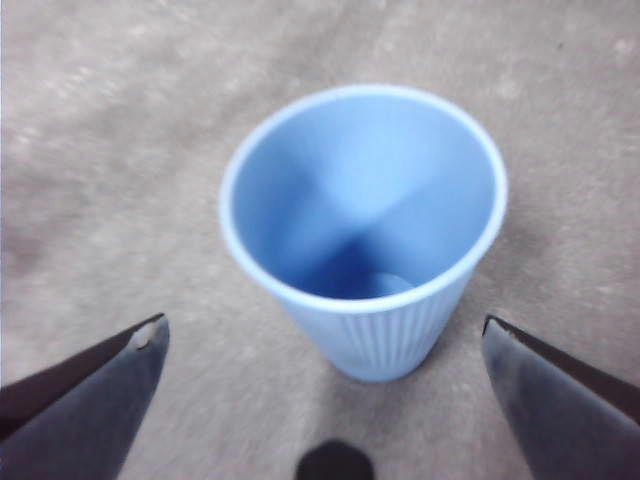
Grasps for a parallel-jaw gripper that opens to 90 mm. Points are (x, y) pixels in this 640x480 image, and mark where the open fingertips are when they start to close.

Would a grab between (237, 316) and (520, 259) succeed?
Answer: Yes

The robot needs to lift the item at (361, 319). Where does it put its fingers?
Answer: [[264, 351], [511, 217]]

